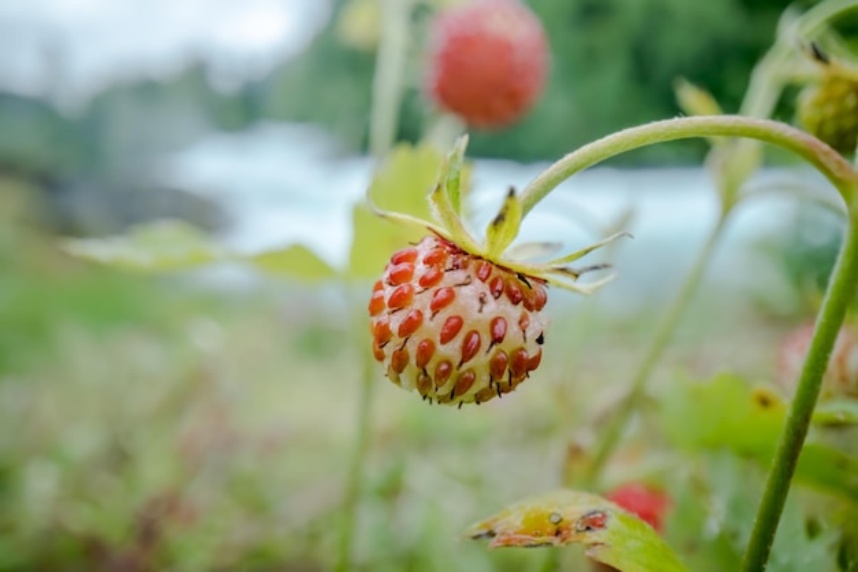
**Where along the depth axis is the green leaf @ [151, 247], counting from the camera?**
about 16.1cm

**Does the hairy green stem @ [688, 132] or the red blurred strawberry @ [642, 502] sit farther from the camera?**
the red blurred strawberry

**Please report the distance between the lens and the wild strawberry @ [465, 301].**
about 10.4cm

**Work out which of the spot at [469, 41] and the spot at [387, 312] is closer to the camera.**
the spot at [387, 312]

